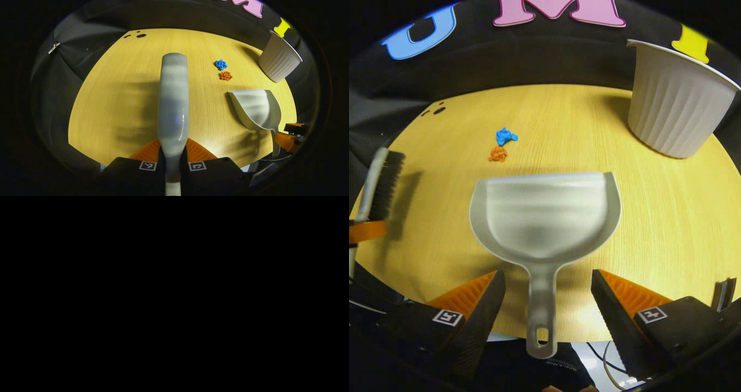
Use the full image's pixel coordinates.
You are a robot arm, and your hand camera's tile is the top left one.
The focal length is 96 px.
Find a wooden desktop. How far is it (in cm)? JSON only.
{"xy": [116, 92], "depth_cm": 23.7}
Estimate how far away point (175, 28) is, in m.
0.464
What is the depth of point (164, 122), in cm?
10.1
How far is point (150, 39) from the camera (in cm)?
38.7
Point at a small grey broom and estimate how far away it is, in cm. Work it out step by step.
Pixel: (173, 98)
Edges: (157, 126), (189, 127)
Span in the image = √((189 − 157)² + (127 − 126)²) = 32 px
Real span ≈ 3.6 cm
Depth = focal length × real span / span in the image = 96 × 3.6 / 32 = 10.8 cm
